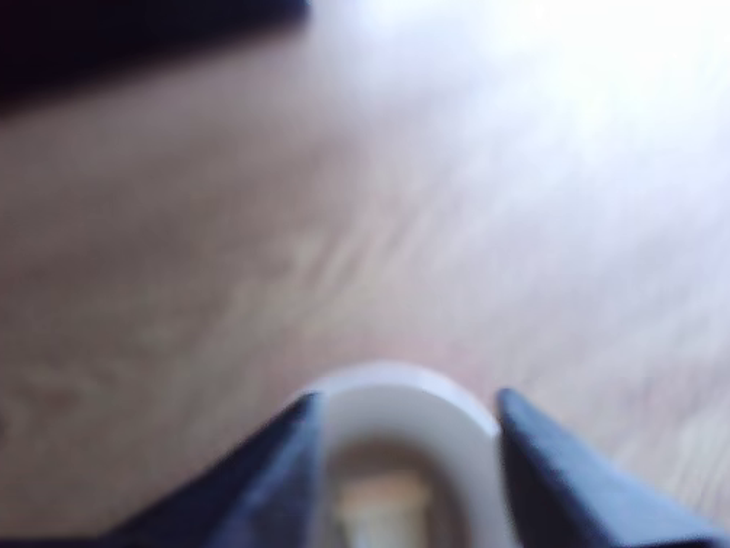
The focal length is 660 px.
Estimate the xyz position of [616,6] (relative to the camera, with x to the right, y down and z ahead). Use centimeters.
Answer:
(17.1, -18.3, 44.5)

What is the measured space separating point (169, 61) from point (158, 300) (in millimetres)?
169

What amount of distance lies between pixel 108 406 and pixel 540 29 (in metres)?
0.346

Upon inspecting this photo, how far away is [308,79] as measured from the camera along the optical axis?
0.407 metres

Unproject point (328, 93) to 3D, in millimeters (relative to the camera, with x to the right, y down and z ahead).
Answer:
(-22, -111, 401)

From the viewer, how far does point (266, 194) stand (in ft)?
1.187

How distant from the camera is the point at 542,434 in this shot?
107 millimetres

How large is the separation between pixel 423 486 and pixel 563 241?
6.04 inches

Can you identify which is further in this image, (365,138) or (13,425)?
(365,138)

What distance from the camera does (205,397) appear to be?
0.302m

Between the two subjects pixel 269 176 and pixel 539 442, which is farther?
pixel 269 176

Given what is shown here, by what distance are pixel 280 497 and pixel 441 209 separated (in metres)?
0.275

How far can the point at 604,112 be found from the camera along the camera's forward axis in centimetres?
39.5

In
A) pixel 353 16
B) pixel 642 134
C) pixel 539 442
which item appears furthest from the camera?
pixel 353 16

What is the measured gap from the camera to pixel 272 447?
106 mm

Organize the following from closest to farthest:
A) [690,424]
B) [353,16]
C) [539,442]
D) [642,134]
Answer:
[539,442]
[690,424]
[642,134]
[353,16]

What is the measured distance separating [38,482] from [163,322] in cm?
8.5

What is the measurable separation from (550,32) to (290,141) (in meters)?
0.191

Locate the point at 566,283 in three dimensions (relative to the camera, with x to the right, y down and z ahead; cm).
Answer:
(10.1, 0.5, 33.0)

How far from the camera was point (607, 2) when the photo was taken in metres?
0.448

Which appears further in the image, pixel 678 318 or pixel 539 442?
pixel 678 318

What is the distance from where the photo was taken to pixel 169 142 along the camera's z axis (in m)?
0.380

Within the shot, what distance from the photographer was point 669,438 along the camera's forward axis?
0.288 m
